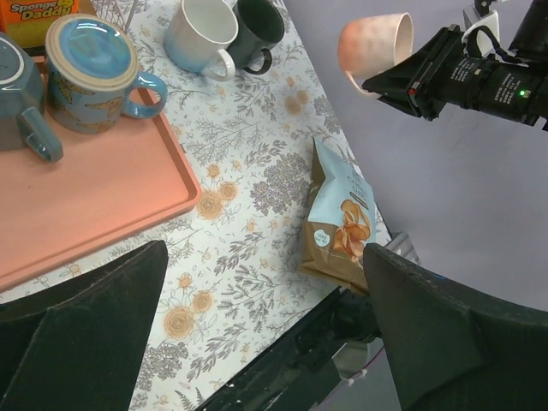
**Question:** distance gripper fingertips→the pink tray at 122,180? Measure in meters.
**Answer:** 0.340 m

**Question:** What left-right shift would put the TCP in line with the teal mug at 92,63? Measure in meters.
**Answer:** 0.170 m left

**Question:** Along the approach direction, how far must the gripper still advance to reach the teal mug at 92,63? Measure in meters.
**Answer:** 0.231 m

